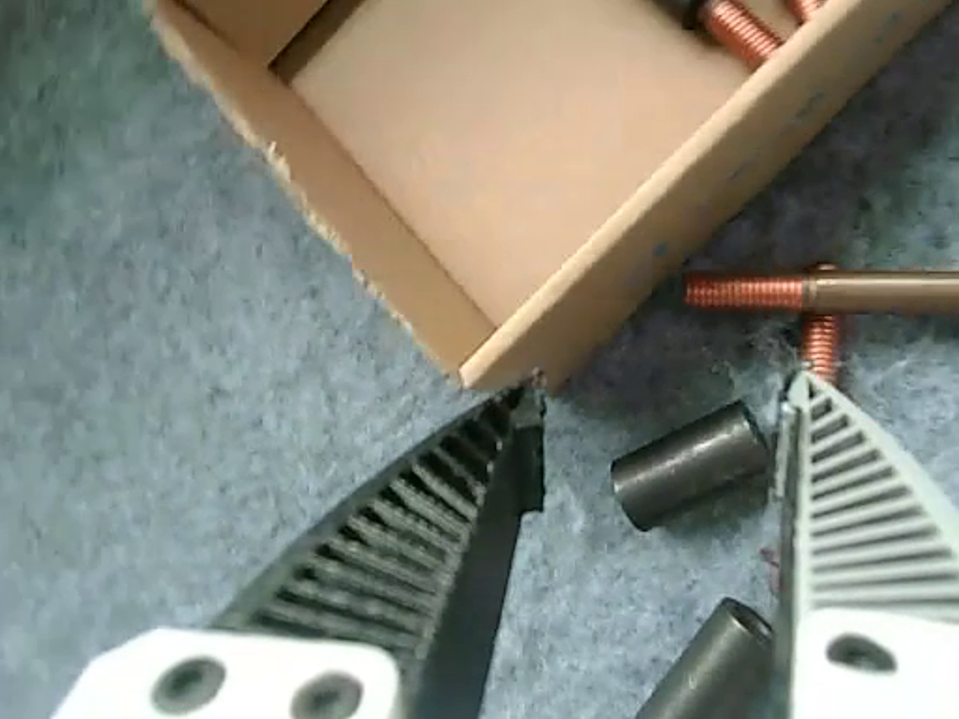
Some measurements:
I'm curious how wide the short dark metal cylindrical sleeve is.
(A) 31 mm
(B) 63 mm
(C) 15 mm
C
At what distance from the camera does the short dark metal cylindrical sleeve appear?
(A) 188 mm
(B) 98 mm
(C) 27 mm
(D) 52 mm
A
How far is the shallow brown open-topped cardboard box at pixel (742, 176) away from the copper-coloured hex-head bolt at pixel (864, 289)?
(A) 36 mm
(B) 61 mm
A
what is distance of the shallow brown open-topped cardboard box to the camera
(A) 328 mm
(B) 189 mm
B
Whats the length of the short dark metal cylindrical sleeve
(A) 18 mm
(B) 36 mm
B
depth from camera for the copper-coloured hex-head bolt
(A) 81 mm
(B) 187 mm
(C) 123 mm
B
